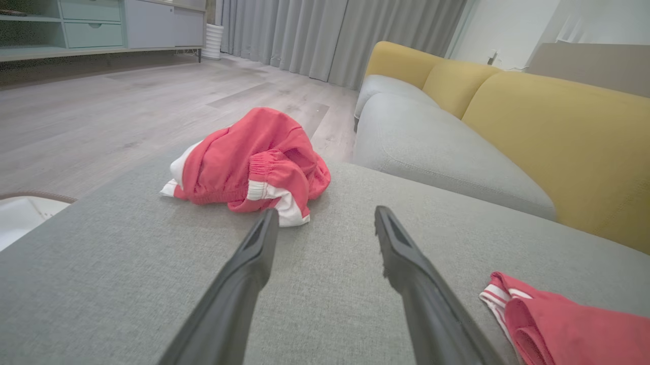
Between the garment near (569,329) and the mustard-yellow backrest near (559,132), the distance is 0.92 metres.
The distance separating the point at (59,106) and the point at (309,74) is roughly 3.01 metres.
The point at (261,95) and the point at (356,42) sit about 1.98 metres from each other.
